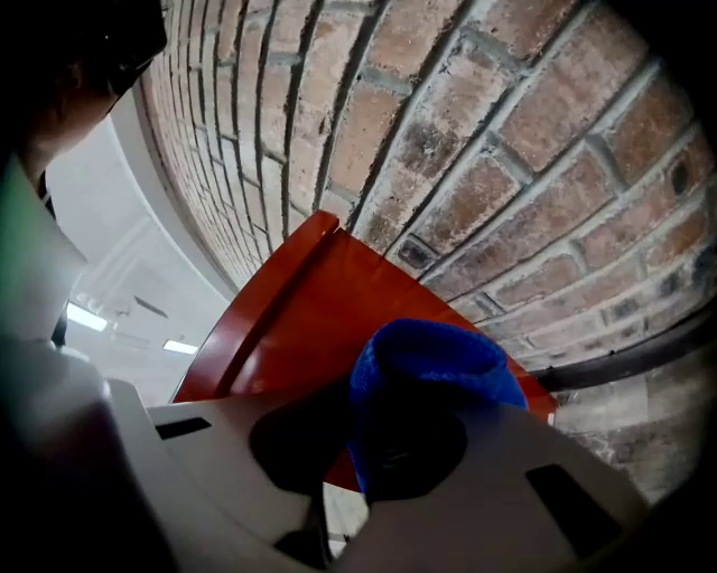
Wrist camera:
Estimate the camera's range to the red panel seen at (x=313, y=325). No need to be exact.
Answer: 11cm
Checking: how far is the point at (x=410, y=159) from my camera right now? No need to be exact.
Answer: 13cm
